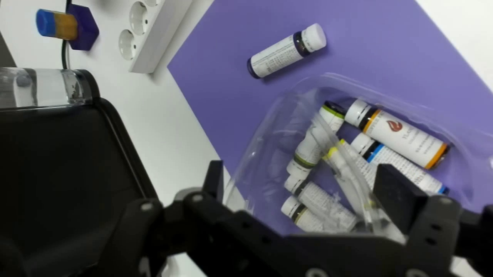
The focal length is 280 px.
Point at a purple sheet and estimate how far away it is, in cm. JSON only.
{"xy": [231, 77], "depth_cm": 34.0}
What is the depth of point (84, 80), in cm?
51.2
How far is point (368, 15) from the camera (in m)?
0.245
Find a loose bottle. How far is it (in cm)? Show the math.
Position in the image: (287, 50)
Edge pixels: (249, 71), (324, 32)
Size in the image = √((324 − 249)² + (71 − 32)²) = 85 px
True size ≈ 8.2 cm
Distance from the camera = focal length × true size / size in the image = 280 × 8.2 / 85 = 27.0 cm
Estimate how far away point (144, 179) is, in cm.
47.6
